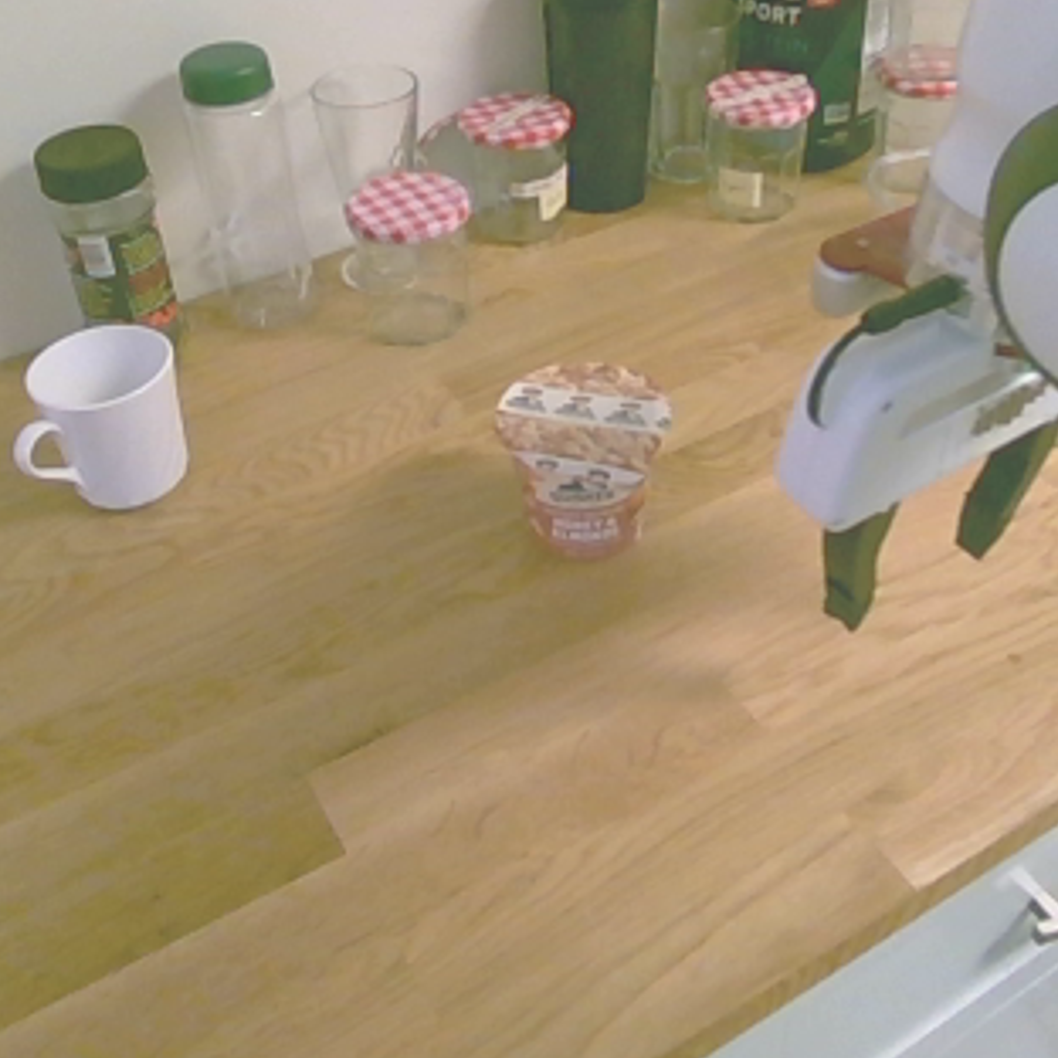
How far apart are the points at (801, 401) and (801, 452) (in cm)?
2.1
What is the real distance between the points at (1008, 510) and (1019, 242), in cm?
29.6
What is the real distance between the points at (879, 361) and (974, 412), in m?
0.071
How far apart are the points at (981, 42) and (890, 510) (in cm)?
20.1
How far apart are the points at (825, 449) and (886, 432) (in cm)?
2.4
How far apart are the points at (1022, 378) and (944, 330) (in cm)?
6.0
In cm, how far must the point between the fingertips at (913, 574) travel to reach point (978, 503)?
4.7
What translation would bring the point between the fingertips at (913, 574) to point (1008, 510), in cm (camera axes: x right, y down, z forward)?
4.3, -3.2, -0.7
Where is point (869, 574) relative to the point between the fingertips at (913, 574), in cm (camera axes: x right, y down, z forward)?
-3.5, -0.7, -5.3
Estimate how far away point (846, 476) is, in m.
0.511
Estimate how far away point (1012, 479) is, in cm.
62.4
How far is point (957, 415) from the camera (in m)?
0.535
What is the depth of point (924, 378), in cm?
50.1
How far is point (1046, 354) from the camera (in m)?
0.379
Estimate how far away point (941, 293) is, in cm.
50.2
